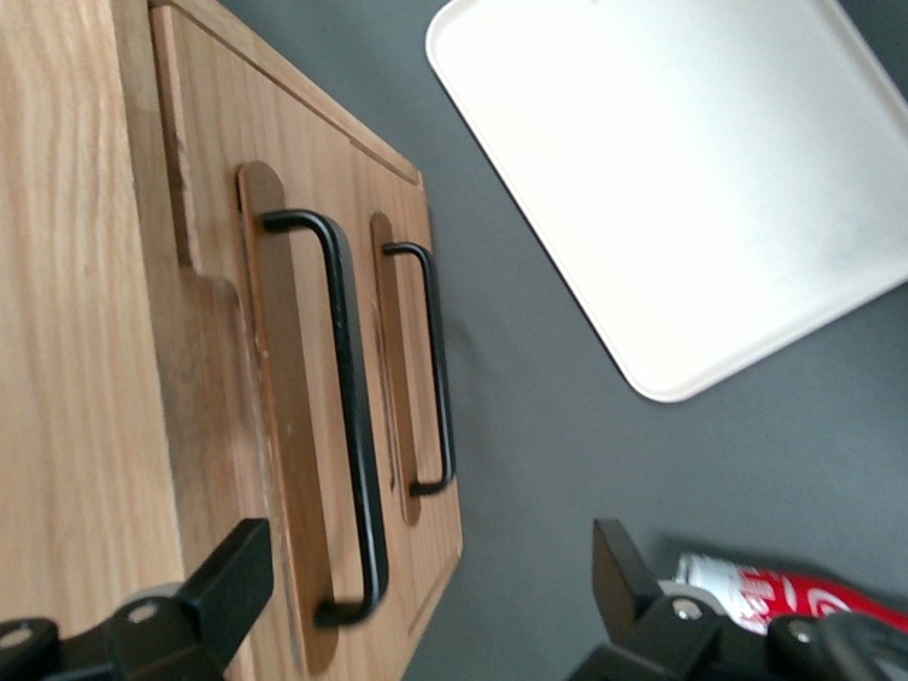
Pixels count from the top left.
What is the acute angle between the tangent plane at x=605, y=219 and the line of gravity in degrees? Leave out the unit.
90
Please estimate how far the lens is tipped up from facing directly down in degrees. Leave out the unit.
15
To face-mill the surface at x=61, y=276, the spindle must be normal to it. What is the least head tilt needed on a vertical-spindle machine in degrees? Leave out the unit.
6
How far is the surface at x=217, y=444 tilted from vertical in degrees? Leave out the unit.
1
